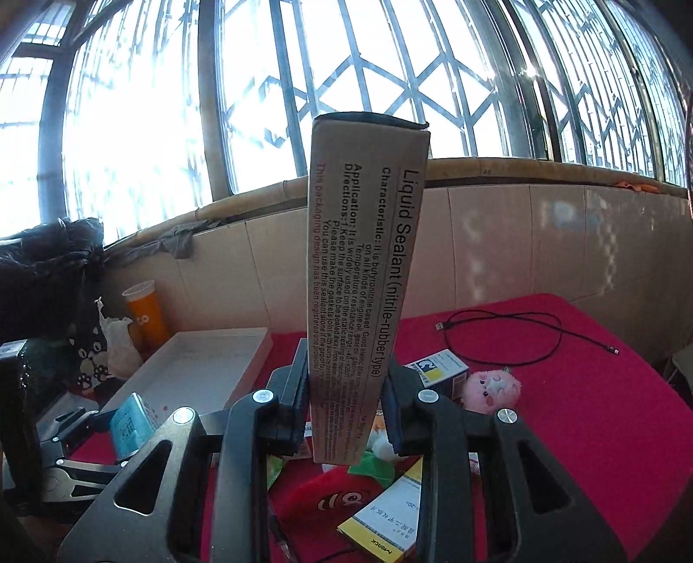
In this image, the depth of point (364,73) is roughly 575 millimetres.
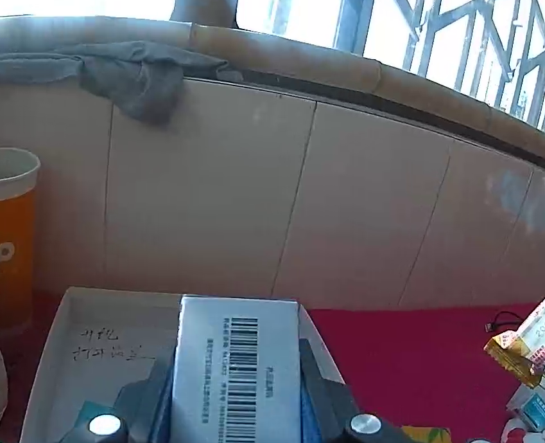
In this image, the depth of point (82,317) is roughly 359 millimetres.
